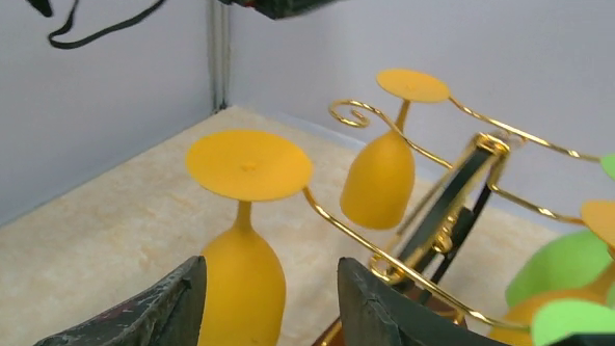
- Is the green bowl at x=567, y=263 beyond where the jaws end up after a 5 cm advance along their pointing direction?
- Yes
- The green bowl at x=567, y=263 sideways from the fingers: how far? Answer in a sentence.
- Measured left/right from the fingertips, the green bowl at x=567, y=263 sits 26.8 cm to the right.
